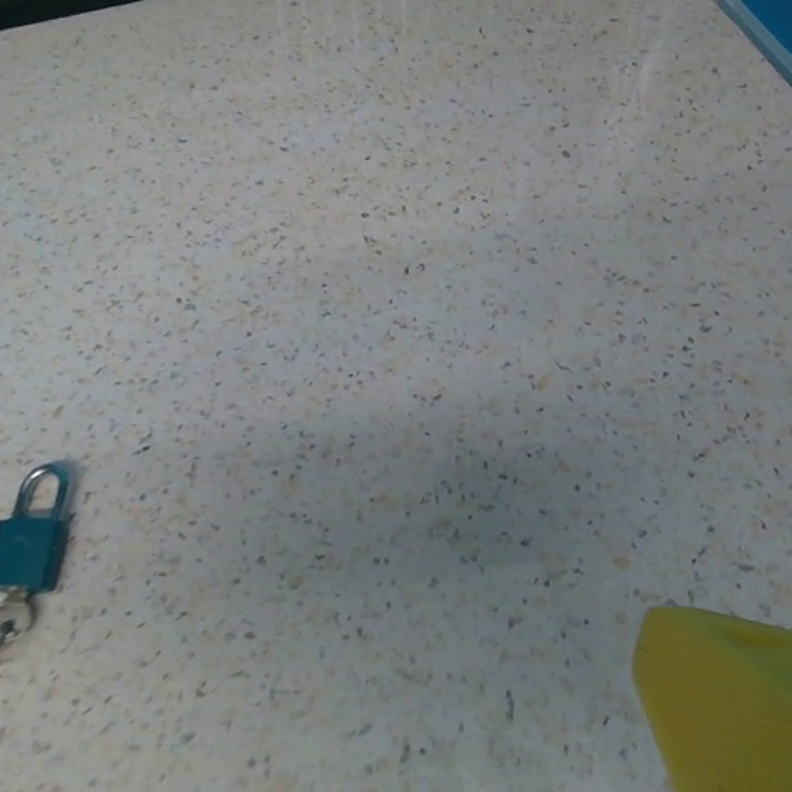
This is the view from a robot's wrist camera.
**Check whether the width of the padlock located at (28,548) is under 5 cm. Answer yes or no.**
Yes.

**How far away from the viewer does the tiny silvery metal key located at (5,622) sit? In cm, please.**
21.8 cm.

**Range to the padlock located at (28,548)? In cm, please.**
22.3 cm.

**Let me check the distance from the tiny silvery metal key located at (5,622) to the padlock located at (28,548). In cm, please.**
2.6 cm.

